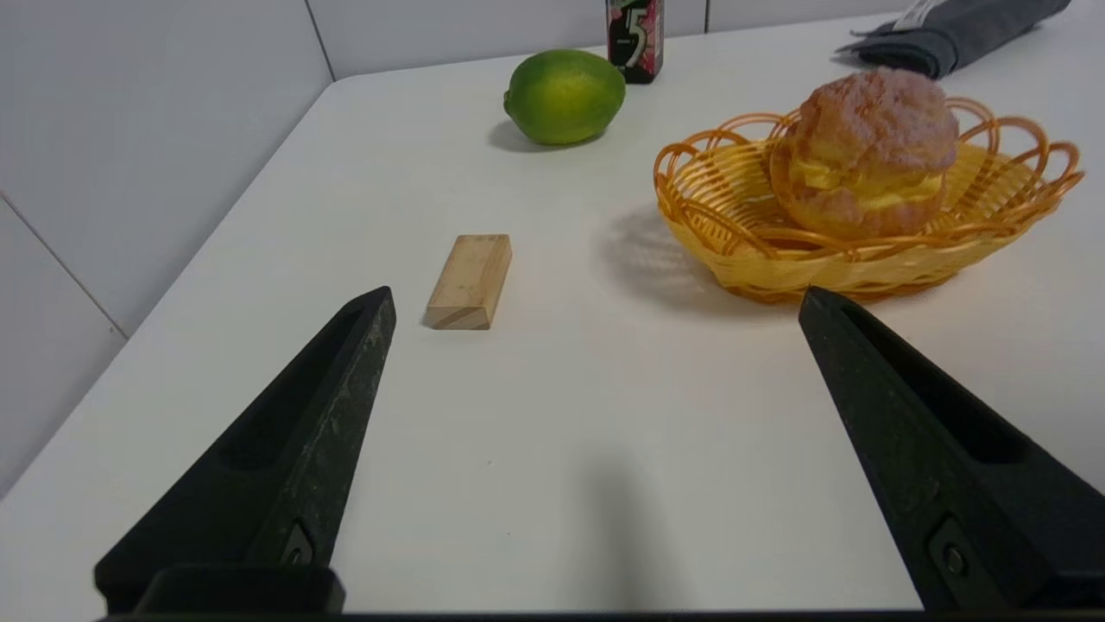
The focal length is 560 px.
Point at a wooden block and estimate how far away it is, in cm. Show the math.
Location: (462, 305)
Opposite edges: (442, 272), (500, 291)
Apparent span = √((500 - 442)² + (291 - 272)²) = 61 px
Actual span ≈ 3.2 cm
Distance = focal length · actual span / apparent span = 560 · 3.2 / 61 = 29.4 cm
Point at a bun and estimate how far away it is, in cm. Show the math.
Location: (865, 154)
Opposite edges: (787, 130), (943, 174)
Apparent span = √((943 - 787)² + (174 - 130)²) = 162 px
Actual span ≈ 6.6 cm
Distance = focal length · actual span / apparent span = 560 · 6.6 / 162 = 22.8 cm
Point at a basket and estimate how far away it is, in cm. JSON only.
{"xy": [769, 257], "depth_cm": 23.4}
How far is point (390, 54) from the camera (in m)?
0.59
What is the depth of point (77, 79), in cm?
30.0
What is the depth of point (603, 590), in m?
0.18
